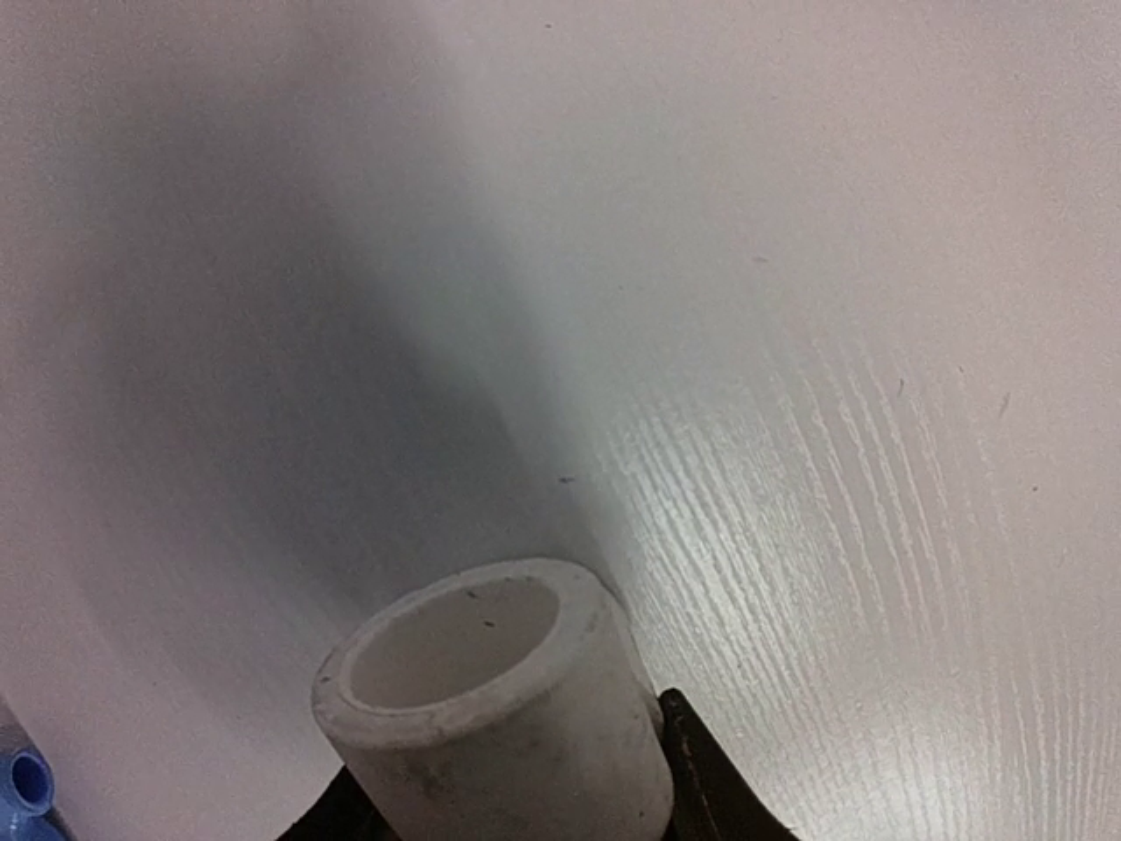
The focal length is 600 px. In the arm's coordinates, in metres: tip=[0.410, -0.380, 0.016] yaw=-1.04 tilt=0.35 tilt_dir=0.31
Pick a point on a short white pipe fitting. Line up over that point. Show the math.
Short white pipe fitting: at (493, 699)
Spot straight below the gripper: (543, 677)
Offset right in the image ≈ -0.008 m
Offset up in the image ≈ 0.027 m (measured parallel to the ground, though from here the point appears below the landing spot)
Image right, in the arm's axes = (cos(yaw), sin(yaw)) = (cos(-1.04), sin(-1.04)) = (0.506, -0.862)
Image up, in the arm's axes = (-sin(yaw), cos(yaw)) = (0.862, 0.506)
Move = offset right · image right + offset up · image up = -0.008 · (0.506, -0.862) + 0.027 · (0.862, 0.506) = (0.019, 0.021) m
Goal = tip + move = (0.410, -0.380) + (0.019, 0.021) = (0.429, -0.359) m
Distance to move = √(0.019² + 0.021²) = 0.028 m
Lined up to begin with (within 0.02 m)? 0.028 ≥ 0.02, so no
